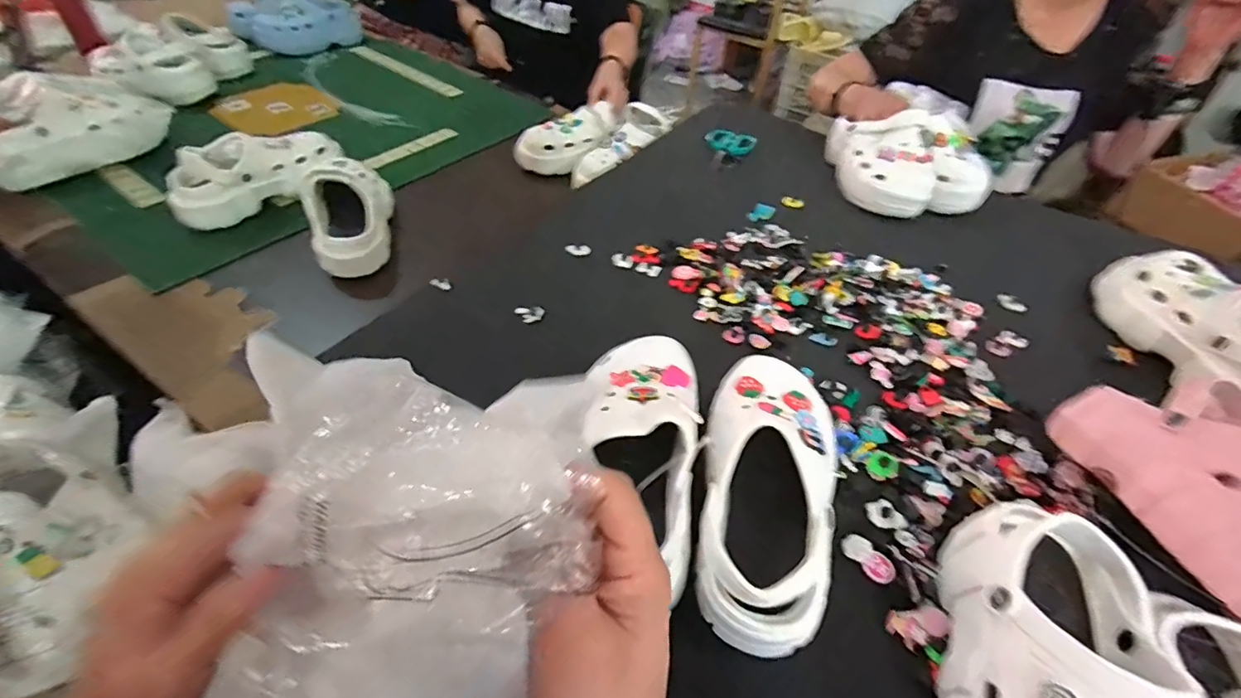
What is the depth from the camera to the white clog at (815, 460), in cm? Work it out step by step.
Opposite edges: (775, 358), (759, 658)
Physical size across the line of sight ≈ 25.2 cm
Apparent size = √((775 - 759)² + (658 - 358)²) = 300 px
Focal length ≈ 530 px
Depth = focal length · physical size / apparent size = 530 · 25.2 / 300 = 44.5 cm
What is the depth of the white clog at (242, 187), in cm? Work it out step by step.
Opposite edges: (166, 203), (342, 148)
Physical size across the line of sight ≈ 31.0 cm
Apparent size = √((342 - 166)² + (203 - 148)²) = 184 px
Depth = focal length · physical size / apparent size = 530 · 31.0 / 184 = 89.3 cm
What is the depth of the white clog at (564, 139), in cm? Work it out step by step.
Opposite edges: (515, 161), (616, 120)
Physical size across the line of sight ≈ 21.7 cm
Apparent size = √((616 - 515)² + (161 - 120)²) = 109 px
Depth = focal length · physical size / apparent size = 530 · 21.7 / 109 = 105.5 cm
